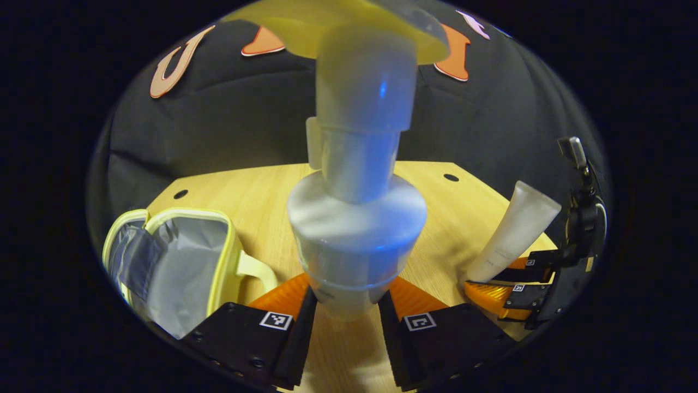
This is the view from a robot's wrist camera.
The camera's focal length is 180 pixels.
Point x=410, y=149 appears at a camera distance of 58.5 centimeters.
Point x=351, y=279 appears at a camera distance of 6.8 centimeters.
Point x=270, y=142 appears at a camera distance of 47.2 centimeters.
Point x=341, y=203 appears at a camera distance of 6.6 centimeters.
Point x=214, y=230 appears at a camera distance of 22.1 centimeters.
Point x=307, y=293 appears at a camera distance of 10.2 centimeters.
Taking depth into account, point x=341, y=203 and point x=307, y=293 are 8.4 centimeters apart.
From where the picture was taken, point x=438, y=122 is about 51.6 centimeters away.
